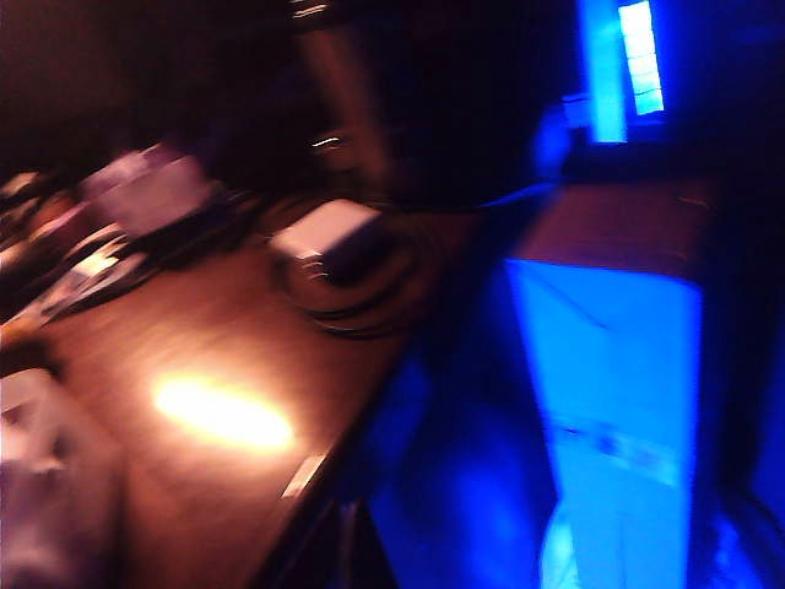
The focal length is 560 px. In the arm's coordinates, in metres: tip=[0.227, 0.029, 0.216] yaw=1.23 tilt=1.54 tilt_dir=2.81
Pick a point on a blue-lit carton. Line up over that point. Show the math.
Blue-lit carton: at (607, 369)
Where the gripper would land: below the picture
Offset right in the picture ≈ 0.090 m
Offset up in the picture ≈ 0.257 m
Picture right, in the arm's axes = (cos(yaw), sin(yaw)) = (cos(1.23), sin(1.23)) = (0.334, 0.942)
Picture up, in the arm's axes = (-sin(yaw), cos(yaw)) = (-0.942, 0.334)
Move = offset right · picture right + offset up · picture up = 0.090 · (0.334, 0.942) + 0.257 · (-0.942, 0.334) = (-0.212, 0.171) m
New position = tip + move = (0.227, 0.029) + (-0.212, 0.171) = (0.015, 0.200) m
Distance to move = √((-0.212)² + 0.171²) = 0.272 m
Lined up before the move (within 0.02 m)? 0.272 ≥ 0.02, so no
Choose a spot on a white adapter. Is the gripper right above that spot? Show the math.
White adapter: at (325, 234)
Where the gripper would land: below the picture
Offset right in the picture ≈ -0.115 m
Offset up in the picture ≈ 0.402 m
Picture right, in the arm's axes = (cos(yaw), sin(yaw)) = (cos(1.23), sin(1.23)) = (0.334, 0.942)
Picture up, in the arm's axes = (-sin(yaw), cos(yaw)) = (-0.942, 0.334)
Move = offset right · picture right + offset up · picture up = -0.115 · (0.334, 0.942) + 0.402 · (-0.942, 0.334) = (-0.417, 0.026) m
New position = tip + move = (0.227, 0.029) + (-0.417, 0.026) = (-0.190, 0.055) m
Distance to move = √((-0.417)² + 0.026²) = 0.418 m
Lined up (within 0.02 m)? 0.418 ≥ 0.02, so no
